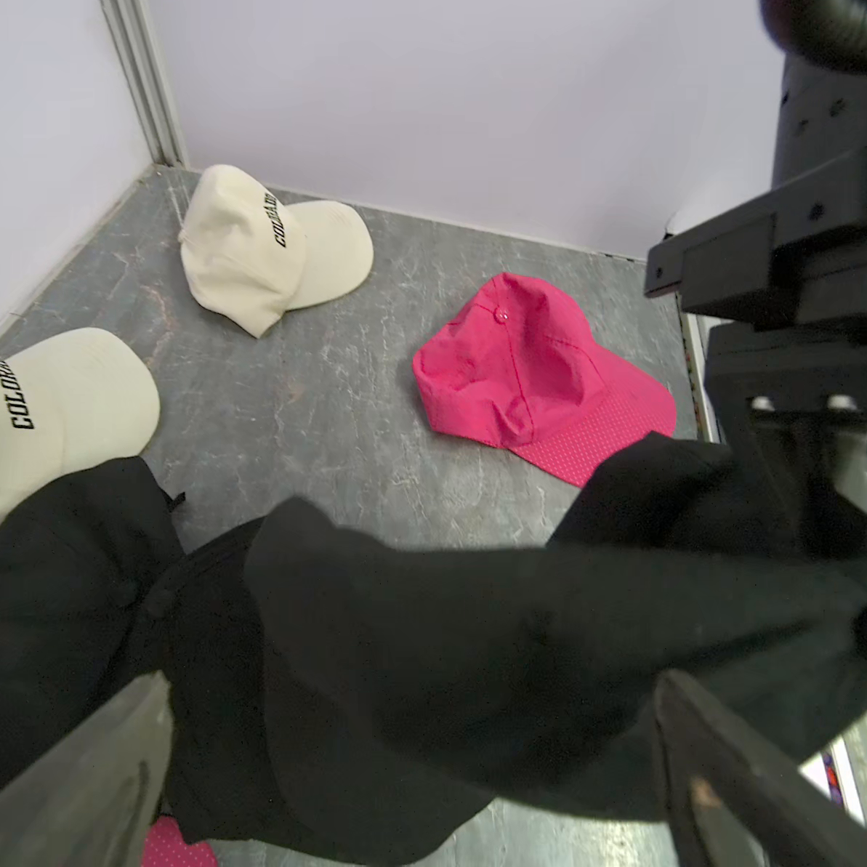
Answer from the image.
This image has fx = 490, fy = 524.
- finger-to-pink cap at pixel x=523, y=386 gap (metres): 0.418
